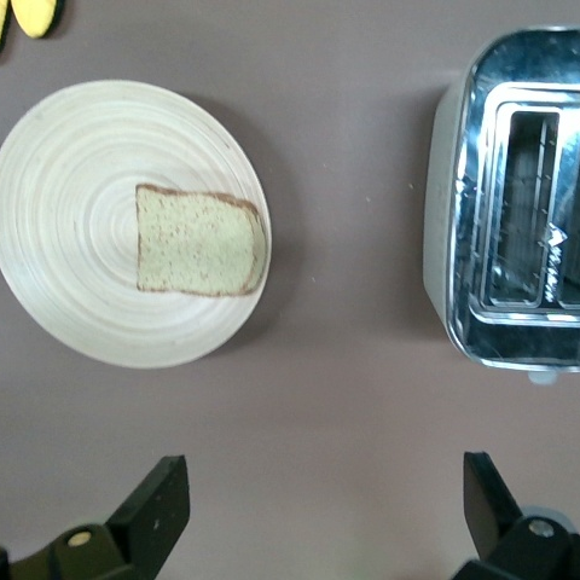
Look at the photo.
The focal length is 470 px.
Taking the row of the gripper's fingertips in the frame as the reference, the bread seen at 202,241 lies above it.
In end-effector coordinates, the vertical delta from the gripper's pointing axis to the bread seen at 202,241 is 7 cm up.
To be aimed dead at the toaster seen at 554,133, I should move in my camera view up.
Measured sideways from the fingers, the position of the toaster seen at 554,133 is 15 cm to the right.
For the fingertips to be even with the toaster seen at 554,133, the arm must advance 18 cm.
